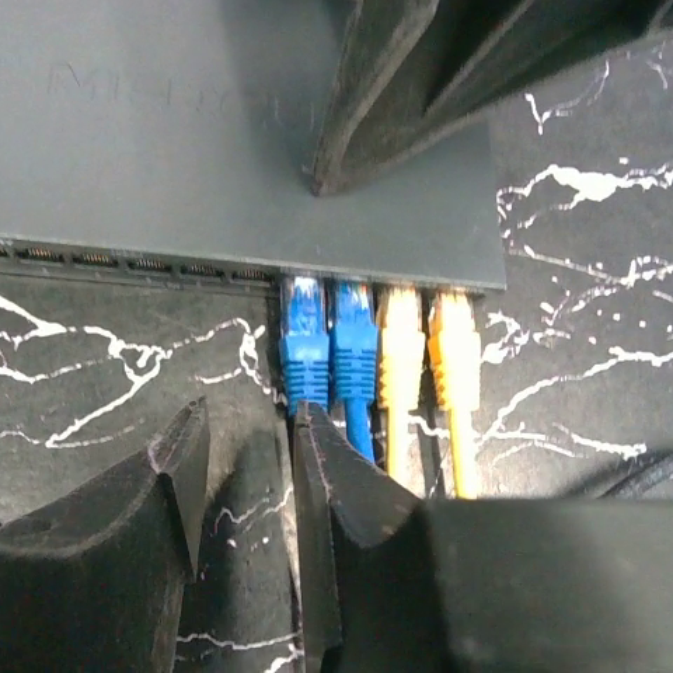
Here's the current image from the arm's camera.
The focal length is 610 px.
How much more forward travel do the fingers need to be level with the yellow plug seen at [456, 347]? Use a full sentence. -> Measured along the approach axis, the fingertips are short of the yellow plug seen at [456, 347] by 29 millimeters.
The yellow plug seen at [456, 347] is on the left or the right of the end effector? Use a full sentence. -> To bring the tool in line with the yellow plug seen at [456, 347], nudge it right.
